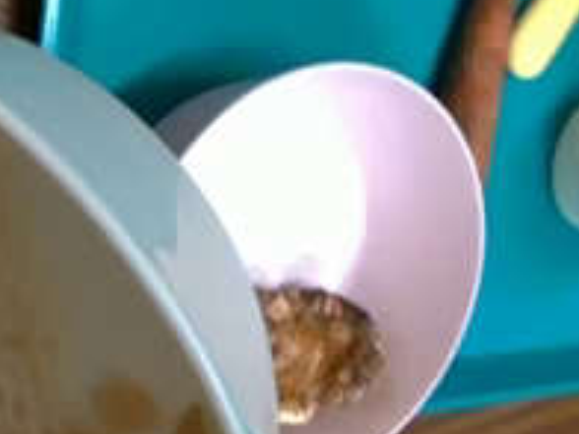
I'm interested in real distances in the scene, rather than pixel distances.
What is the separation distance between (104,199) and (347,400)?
0.217 metres

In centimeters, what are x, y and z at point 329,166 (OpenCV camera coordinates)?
(1.2, -1.5, 28.9)

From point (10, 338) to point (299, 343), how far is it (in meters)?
0.158

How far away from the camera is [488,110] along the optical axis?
1.048ft

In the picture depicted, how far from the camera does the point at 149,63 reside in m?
0.265

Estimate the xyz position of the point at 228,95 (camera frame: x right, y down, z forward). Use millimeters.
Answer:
(-15, -31, 243)

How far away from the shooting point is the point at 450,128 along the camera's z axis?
271 mm

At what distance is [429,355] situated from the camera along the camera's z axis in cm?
29.5

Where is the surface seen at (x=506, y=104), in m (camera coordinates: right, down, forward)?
(0.079, -0.041, 0.351)

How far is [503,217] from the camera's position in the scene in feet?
1.196

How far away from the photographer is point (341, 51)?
0.992 ft

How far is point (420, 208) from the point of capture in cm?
29.1

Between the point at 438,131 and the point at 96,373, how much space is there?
16.8 cm

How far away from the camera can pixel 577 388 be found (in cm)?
39.3

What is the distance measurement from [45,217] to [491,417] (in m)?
0.307

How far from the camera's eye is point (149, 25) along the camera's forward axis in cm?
26.2
